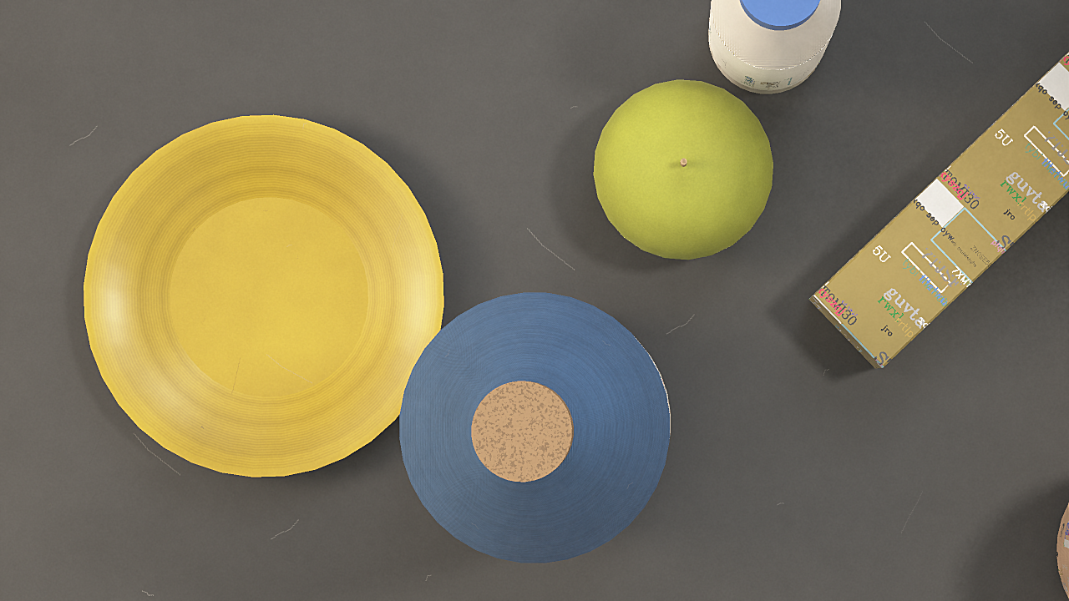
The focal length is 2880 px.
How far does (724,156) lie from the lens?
3.618 ft

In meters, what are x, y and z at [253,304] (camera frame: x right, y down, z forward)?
(-0.114, 0.002, 1.169)

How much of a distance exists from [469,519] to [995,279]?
1.075ft

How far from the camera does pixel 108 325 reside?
115.8cm

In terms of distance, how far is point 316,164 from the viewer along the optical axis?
116.0 cm

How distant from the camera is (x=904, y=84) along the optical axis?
1163 mm

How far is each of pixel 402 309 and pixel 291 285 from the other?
48mm

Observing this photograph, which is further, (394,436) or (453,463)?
(394,436)

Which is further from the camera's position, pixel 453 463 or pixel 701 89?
pixel 701 89

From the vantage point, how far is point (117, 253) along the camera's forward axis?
116.0 centimetres

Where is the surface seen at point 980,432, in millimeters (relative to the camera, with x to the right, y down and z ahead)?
(179, 53, 1157)

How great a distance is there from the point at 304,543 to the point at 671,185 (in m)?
0.21

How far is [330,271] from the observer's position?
3.831 ft

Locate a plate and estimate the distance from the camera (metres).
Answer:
[262, 295], 1.169 metres

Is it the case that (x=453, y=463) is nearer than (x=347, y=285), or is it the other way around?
(x=453, y=463)

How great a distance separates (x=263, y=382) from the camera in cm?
116.8

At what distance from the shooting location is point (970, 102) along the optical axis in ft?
3.81

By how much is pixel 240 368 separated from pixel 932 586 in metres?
0.29
